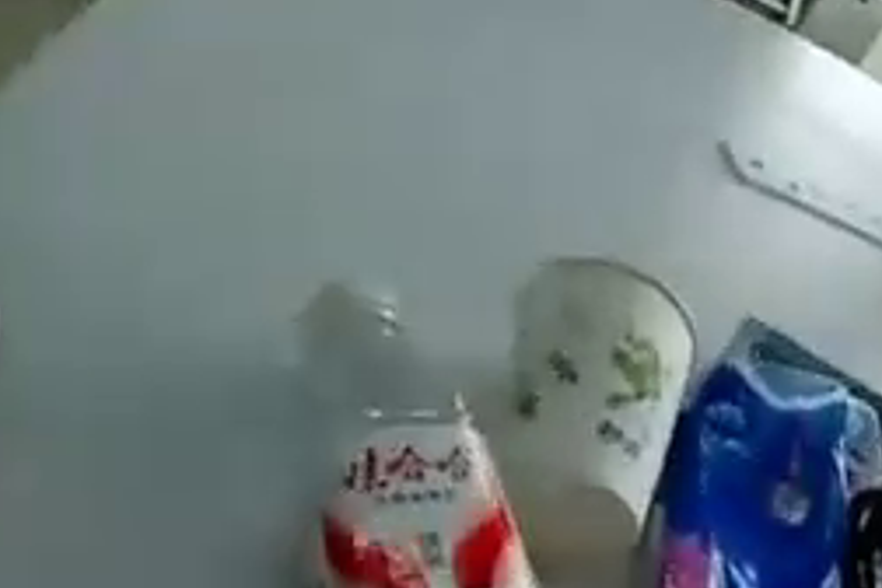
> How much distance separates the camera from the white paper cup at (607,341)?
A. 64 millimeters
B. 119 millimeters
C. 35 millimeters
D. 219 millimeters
D
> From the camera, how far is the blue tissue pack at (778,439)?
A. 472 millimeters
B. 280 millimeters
B
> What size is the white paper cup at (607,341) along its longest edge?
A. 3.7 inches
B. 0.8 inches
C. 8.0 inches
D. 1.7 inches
A
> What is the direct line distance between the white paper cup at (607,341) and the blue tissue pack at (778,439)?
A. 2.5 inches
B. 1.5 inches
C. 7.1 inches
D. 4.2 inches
D
